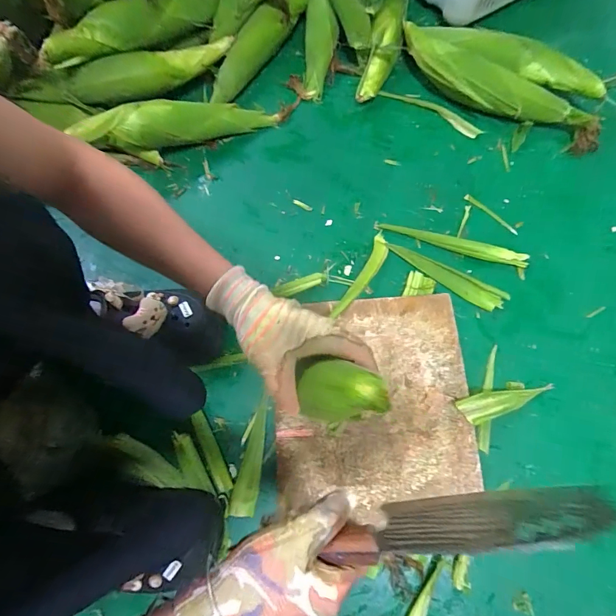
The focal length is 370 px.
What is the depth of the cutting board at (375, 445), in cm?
50.7
